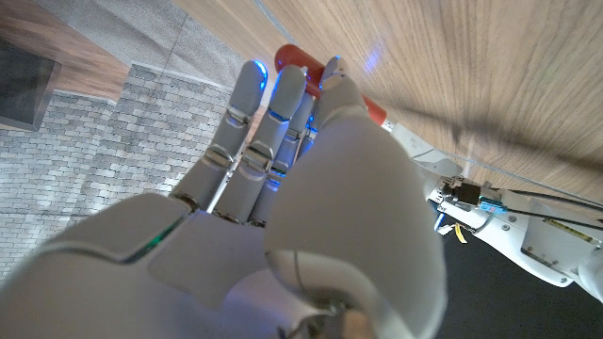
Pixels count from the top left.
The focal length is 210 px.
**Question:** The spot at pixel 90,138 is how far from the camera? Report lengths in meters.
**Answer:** Its depth is about 0.436 meters.

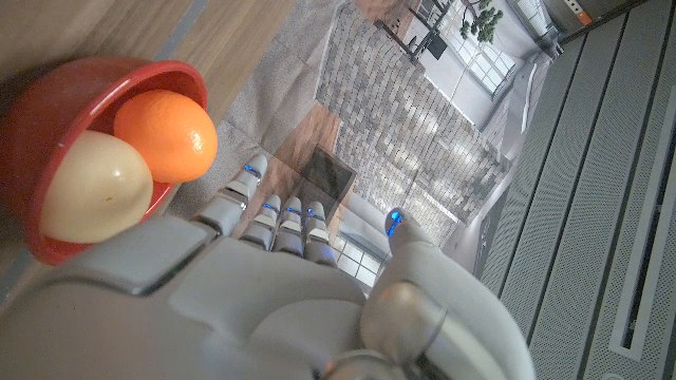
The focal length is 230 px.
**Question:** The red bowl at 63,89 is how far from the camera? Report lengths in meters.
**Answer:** Its depth is about 0.128 meters.

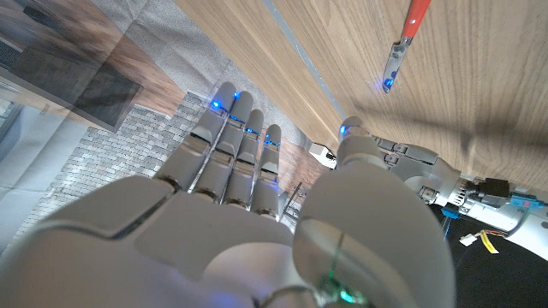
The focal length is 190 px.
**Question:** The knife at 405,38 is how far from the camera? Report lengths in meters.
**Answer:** Its depth is about 0.232 meters.

